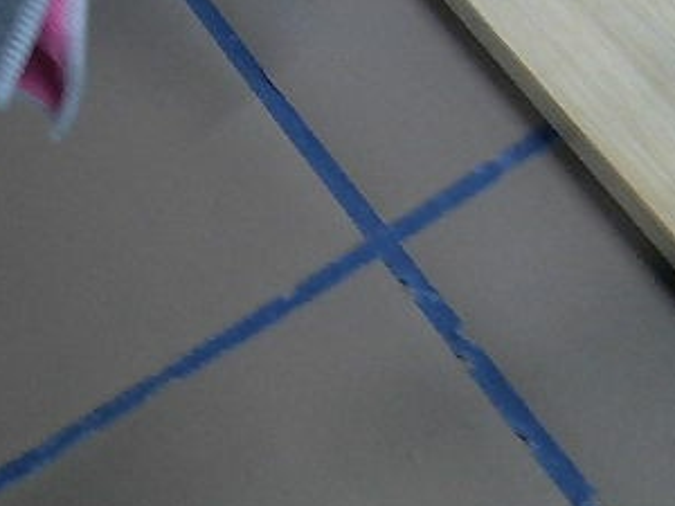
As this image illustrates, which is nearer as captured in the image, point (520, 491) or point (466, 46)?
point (520, 491)

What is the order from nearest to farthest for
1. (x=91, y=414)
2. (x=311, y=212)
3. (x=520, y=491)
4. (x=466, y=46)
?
(x=520, y=491), (x=91, y=414), (x=311, y=212), (x=466, y=46)

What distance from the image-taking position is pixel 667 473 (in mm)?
382

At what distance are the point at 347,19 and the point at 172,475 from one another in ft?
0.729

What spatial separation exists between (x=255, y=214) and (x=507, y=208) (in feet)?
0.341

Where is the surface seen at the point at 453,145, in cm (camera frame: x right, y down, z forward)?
(4.8, -4.6, 44.9)

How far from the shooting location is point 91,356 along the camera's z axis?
0.422 meters

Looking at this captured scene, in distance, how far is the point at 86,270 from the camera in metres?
0.439

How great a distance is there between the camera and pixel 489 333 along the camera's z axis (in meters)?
0.411

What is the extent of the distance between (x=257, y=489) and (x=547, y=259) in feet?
0.477

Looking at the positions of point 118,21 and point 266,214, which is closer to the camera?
point 266,214

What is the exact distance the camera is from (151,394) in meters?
0.412

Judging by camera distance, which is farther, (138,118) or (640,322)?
(138,118)

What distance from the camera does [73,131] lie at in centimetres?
47.1

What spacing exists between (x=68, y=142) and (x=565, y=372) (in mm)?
239

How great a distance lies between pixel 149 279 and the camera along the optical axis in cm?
43.4

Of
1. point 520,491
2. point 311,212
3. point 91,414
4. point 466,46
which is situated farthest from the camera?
point 466,46

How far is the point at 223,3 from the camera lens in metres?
0.495

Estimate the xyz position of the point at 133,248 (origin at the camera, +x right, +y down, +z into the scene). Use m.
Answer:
(-0.088, -0.002, 0.442)

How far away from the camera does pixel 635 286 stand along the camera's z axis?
16.30 inches

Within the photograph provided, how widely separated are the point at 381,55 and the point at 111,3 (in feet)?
0.449

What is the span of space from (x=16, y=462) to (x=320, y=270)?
14.5 centimetres

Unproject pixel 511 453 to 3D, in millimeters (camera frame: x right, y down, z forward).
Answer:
(64, 74, 390)
